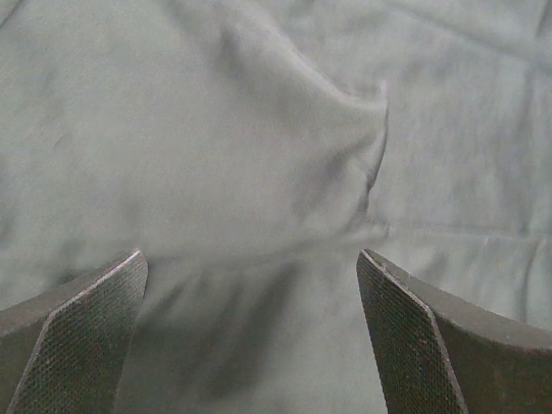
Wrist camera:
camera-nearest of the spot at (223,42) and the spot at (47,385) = the spot at (47,385)
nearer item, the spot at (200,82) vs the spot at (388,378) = the spot at (388,378)
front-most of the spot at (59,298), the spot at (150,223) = the spot at (59,298)
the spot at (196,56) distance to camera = 17.9cm
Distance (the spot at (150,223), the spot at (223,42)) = 9.0cm
